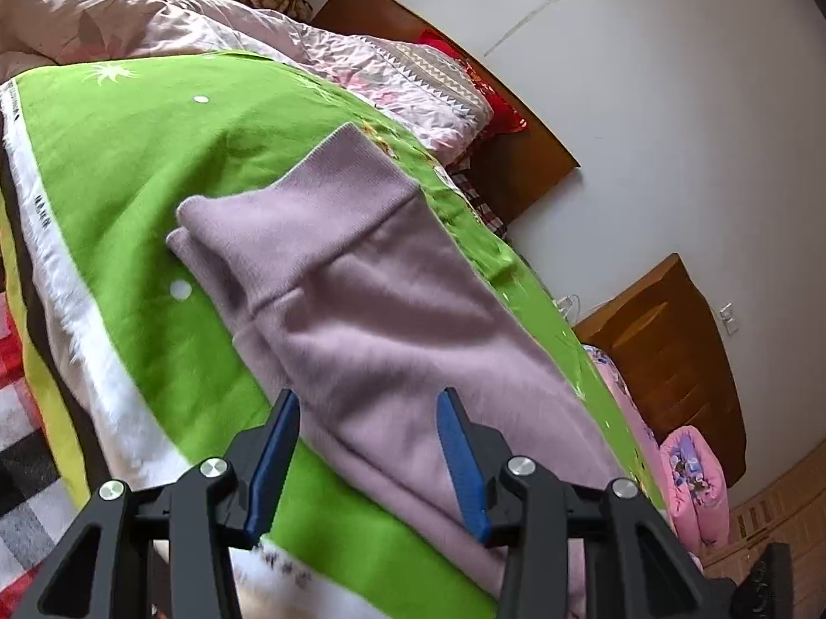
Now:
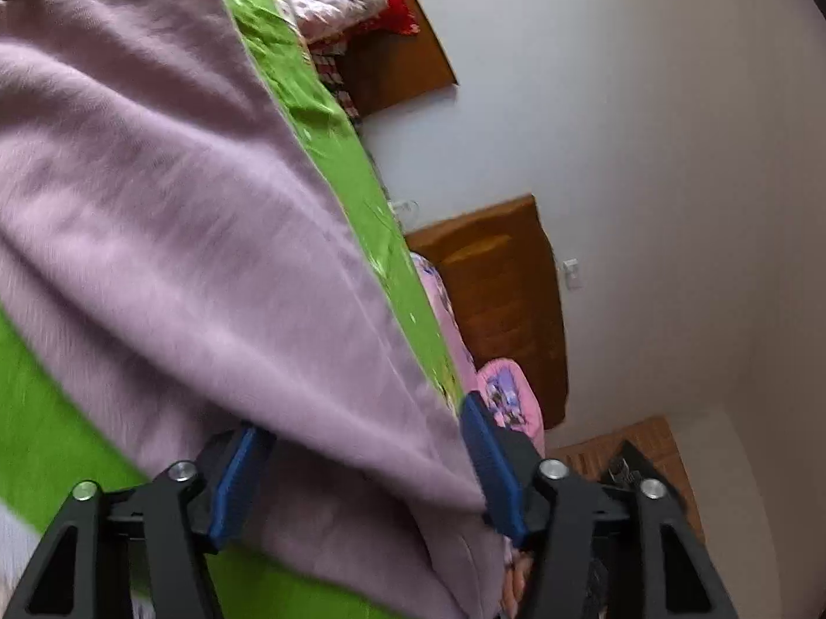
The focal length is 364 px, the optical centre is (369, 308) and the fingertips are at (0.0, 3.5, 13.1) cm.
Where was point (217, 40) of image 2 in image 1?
[455, 268]
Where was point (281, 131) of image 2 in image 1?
[510, 324]
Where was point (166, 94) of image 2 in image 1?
[442, 331]
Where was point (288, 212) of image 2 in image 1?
[538, 394]
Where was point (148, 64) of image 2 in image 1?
[425, 311]
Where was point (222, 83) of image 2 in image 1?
[468, 304]
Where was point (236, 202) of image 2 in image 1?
[515, 404]
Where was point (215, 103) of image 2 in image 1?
[469, 323]
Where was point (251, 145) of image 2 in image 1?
[496, 345]
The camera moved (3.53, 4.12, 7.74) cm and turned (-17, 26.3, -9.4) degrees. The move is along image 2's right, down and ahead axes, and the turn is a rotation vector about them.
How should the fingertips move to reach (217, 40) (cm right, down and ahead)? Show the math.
Match in image 1: (455, 268)
Lens distortion: too large to triangulate
Depth by eye ≈ 13.6 cm
Right of the camera ≈ -7.8 cm
Down from the camera ≈ -13.8 cm
Offset = (right, down, depth) − fingertips = (-7.8, -13.8, 13.6) − (0.0, 3.5, 13.1) = (-7.8, -17.3, 0.5) cm
If I closed now, would that point be between the fingertips? no
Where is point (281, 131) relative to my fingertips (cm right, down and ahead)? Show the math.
Match in image 1: (510, 324)
Lens distortion: too large to triangulate
Depth by eye ≈ 17.4 cm
Right of the camera ≈ -4.7 cm
Down from the camera ≈ -9.5 cm
Offset = (right, down, depth) − fingertips = (-4.7, -9.5, 17.4) − (0.0, 3.5, 13.1) = (-4.7, -13.0, 4.3) cm
If I closed now, would that point be between the fingertips? no
